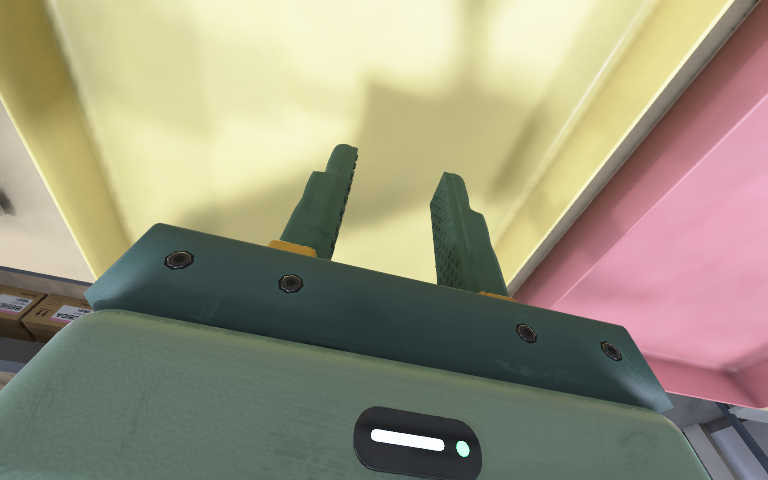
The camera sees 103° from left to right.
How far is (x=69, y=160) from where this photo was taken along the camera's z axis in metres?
0.22

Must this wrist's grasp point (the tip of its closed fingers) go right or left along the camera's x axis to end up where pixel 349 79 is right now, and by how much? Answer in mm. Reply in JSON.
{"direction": "left", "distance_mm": 28}

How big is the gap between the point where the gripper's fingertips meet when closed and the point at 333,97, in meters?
0.10

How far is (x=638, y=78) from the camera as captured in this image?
6.52 inches

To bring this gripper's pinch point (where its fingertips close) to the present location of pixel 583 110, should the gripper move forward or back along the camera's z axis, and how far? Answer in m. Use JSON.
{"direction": "forward", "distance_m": 0.052}

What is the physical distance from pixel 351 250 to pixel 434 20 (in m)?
0.19

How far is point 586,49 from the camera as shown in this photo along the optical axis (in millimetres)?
182

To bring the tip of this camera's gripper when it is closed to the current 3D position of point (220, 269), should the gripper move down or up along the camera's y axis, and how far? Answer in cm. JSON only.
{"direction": "down", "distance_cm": 3.6}

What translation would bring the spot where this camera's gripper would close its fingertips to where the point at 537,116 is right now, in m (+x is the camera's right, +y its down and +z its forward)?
(0.098, -0.053, 0.059)

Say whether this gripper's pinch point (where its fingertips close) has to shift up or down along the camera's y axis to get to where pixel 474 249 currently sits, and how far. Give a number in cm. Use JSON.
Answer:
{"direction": "down", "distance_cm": 3.4}

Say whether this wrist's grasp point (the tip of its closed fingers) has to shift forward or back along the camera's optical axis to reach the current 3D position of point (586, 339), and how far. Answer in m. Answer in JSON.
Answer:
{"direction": "back", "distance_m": 0.080}

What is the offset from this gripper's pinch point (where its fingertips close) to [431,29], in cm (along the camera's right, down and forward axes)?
(2.2, -9.2, 3.0)

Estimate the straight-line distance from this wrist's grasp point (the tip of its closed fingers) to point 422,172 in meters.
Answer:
0.10

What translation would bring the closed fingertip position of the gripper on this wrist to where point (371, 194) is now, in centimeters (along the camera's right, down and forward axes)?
(-1.6, -0.7, 10.5)

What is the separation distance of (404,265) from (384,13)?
20.3 centimetres

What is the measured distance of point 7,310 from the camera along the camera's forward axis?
4.722 feet

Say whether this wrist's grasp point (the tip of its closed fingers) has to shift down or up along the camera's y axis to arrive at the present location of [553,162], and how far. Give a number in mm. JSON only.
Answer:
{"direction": "up", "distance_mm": 26}

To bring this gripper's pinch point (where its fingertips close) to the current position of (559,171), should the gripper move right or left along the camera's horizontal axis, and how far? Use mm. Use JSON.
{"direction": "right", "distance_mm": 116}

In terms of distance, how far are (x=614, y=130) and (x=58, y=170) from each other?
14.02 inches

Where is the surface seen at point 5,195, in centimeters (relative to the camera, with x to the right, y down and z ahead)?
(-34.1, -4.0, 27.8)
